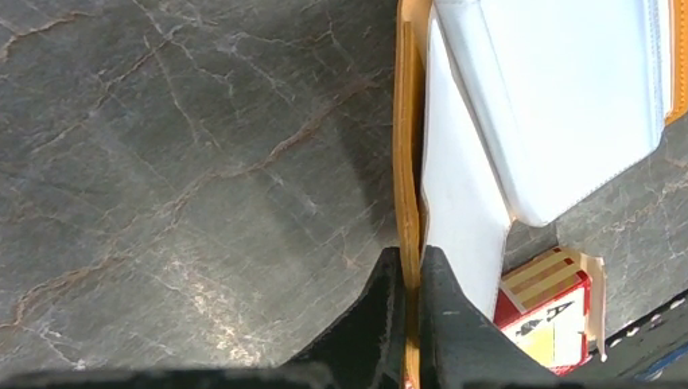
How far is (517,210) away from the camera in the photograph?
0.188 metres

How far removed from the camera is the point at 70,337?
17.0 centimetres

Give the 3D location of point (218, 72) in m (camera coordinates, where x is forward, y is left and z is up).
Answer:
(0.141, 0.029, 0.029)

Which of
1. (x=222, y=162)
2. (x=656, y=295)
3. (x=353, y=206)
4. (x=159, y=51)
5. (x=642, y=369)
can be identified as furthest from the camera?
(x=642, y=369)

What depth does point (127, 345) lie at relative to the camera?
7.07 inches

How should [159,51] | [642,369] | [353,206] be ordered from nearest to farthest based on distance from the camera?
[159,51] < [353,206] < [642,369]

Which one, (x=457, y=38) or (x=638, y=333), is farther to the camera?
(x=638, y=333)

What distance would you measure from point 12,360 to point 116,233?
4.7 cm

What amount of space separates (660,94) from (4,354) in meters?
0.209

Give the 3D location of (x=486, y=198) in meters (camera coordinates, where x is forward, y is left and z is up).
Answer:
(0.184, -0.046, -0.001)

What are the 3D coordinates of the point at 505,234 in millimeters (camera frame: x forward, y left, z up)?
(202, -58, -14)

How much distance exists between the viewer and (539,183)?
180 mm

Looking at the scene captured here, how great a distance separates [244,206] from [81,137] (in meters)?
0.045

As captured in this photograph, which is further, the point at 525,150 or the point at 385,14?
the point at 525,150

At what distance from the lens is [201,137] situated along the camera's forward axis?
15.0 cm

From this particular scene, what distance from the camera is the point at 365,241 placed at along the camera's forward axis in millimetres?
192

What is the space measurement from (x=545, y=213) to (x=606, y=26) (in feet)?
0.207

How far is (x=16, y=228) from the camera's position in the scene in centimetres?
14.6

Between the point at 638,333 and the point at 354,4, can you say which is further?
the point at 638,333

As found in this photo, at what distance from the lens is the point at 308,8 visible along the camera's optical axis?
0.140 meters

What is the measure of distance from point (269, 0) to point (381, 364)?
0.092 m

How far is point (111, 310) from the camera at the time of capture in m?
0.170

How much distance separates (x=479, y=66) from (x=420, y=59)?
1.6 cm
